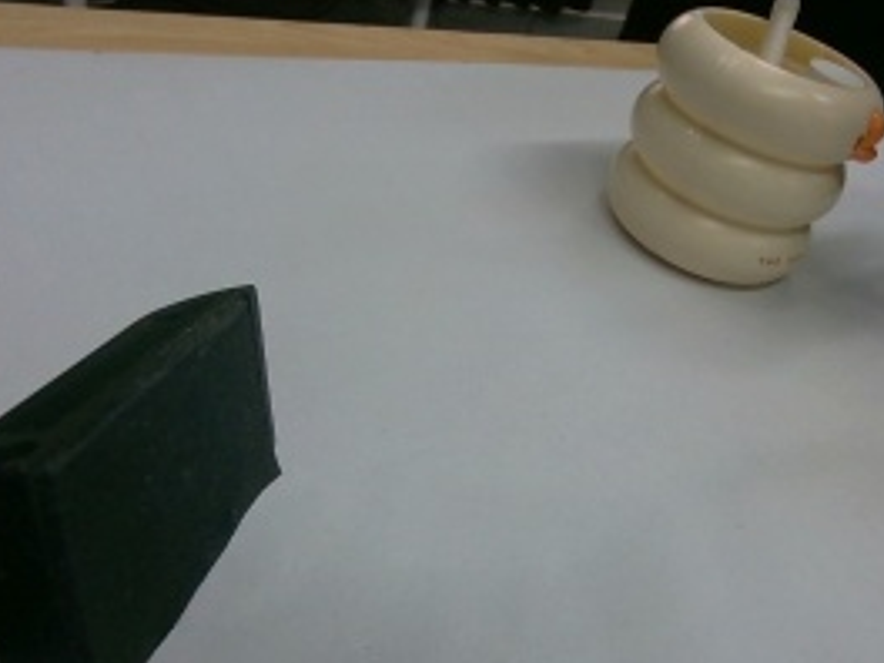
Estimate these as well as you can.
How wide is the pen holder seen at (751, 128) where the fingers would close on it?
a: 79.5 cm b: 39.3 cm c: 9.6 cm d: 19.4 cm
c
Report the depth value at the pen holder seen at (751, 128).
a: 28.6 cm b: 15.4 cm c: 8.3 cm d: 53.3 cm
a
